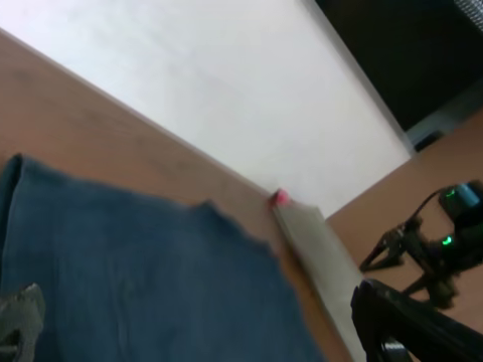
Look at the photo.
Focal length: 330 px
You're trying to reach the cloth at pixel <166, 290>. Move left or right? left
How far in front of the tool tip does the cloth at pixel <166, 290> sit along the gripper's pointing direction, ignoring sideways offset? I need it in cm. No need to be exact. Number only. 21
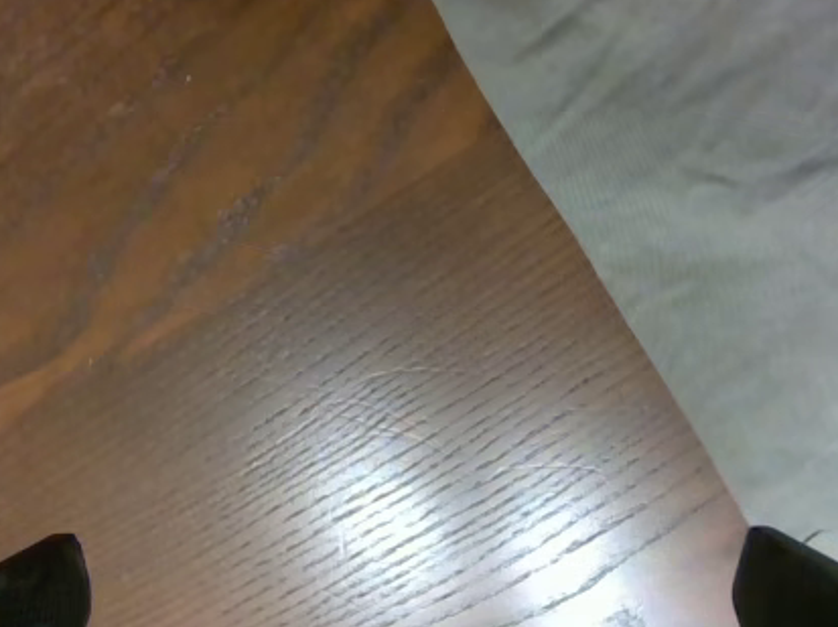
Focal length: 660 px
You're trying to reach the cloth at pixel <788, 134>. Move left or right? right
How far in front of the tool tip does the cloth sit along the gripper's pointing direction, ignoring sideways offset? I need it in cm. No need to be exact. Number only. 13
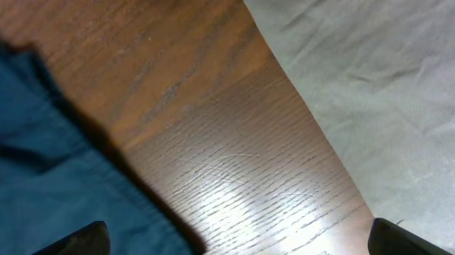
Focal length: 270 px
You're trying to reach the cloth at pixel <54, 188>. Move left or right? left
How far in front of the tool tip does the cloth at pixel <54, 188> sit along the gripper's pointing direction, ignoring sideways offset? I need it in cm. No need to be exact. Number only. 13
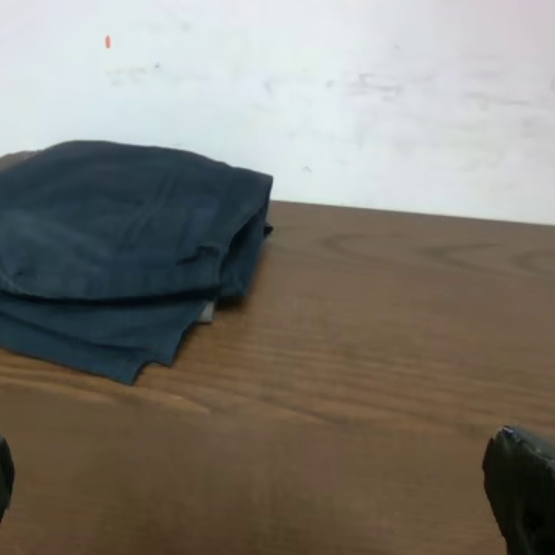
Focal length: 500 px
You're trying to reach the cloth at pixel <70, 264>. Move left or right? left
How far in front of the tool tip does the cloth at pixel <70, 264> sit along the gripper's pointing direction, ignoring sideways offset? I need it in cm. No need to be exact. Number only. 26
